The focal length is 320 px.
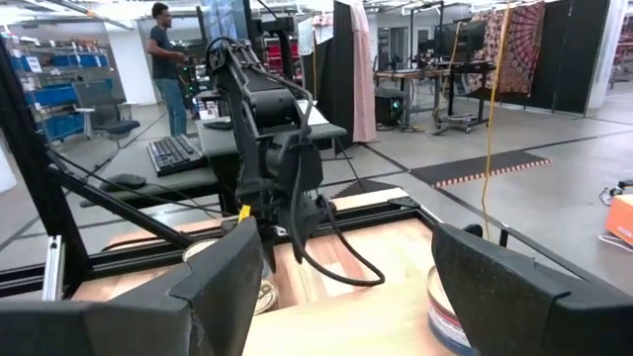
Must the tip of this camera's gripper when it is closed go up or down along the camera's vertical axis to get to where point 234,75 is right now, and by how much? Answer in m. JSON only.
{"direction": "up", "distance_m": 0.195}

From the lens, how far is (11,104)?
19.85 inches

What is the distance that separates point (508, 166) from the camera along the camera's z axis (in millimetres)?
3253

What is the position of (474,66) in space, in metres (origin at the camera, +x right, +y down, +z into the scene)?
(2.114, -1.545, 4.390)

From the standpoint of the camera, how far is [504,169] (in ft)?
10.517

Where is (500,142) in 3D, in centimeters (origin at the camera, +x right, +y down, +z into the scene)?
(226.2, -45.1, 400.3)

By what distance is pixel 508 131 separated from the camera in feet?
14.741

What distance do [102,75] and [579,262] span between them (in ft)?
19.998

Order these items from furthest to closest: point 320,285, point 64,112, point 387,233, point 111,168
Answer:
point 64,112 > point 111,168 > point 387,233 > point 320,285

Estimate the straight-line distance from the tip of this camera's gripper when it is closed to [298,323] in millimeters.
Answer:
438

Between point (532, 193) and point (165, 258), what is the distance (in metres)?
2.945

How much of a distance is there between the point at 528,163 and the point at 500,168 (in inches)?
13.17

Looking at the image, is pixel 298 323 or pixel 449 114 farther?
pixel 449 114

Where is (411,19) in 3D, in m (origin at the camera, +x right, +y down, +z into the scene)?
(1.419, -2.484, 4.962)

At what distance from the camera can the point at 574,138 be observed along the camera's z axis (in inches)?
154.31

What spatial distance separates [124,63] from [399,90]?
437.5 cm

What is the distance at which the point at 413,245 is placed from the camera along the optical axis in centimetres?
66.8

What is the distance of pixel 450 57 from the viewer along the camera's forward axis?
431.1cm

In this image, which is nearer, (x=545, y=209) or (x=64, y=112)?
(x=545, y=209)

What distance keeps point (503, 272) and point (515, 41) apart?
6.345m

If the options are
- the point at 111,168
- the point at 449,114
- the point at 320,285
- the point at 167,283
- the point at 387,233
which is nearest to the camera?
the point at 167,283

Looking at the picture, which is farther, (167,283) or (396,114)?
(396,114)

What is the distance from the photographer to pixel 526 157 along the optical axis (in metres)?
3.448

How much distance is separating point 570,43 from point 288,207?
5879mm

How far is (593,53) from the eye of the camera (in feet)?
14.471

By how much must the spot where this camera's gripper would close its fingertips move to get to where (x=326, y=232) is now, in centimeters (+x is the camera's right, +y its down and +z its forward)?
(0.3, 10.4, 62.1)

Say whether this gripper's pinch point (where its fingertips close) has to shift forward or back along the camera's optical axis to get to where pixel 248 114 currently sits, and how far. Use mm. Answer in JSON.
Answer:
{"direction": "forward", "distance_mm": 340}
